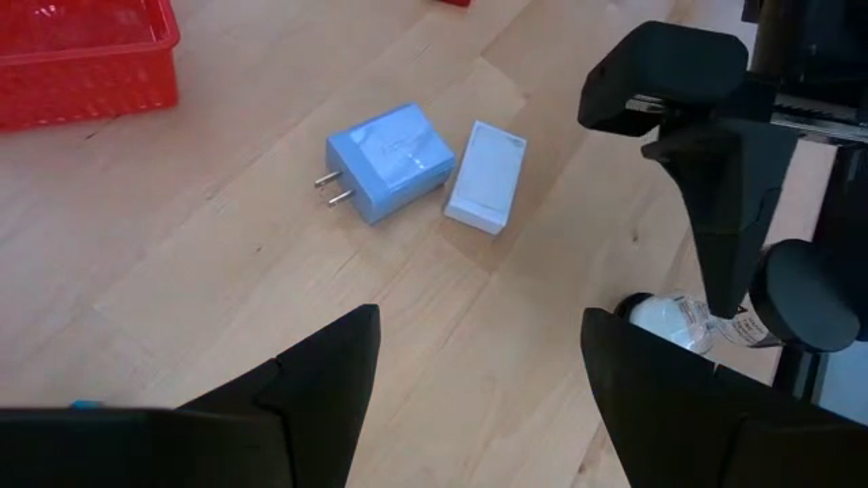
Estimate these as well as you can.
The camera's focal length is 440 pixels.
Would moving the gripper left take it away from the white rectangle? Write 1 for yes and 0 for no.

1

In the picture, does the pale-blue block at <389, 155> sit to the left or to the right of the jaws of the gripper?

Left.

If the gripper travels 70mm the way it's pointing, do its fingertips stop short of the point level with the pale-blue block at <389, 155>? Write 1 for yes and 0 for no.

1

